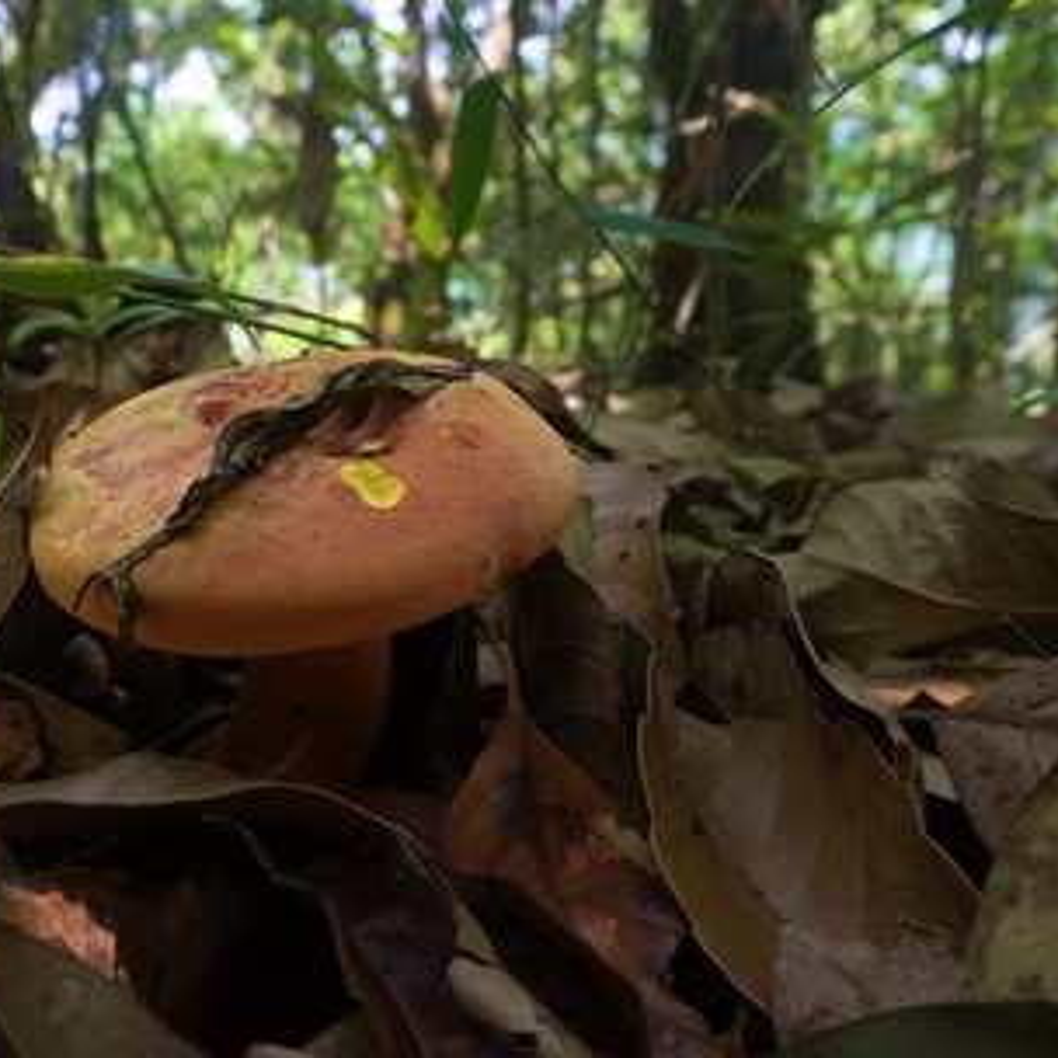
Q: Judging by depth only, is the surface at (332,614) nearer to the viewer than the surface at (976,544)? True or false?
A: true
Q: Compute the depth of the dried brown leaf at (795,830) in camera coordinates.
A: about 31 centimetres
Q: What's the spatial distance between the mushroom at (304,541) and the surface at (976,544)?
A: about 17 centimetres
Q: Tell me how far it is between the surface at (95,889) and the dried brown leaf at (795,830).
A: about 11 centimetres
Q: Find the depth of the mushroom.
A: about 32 centimetres
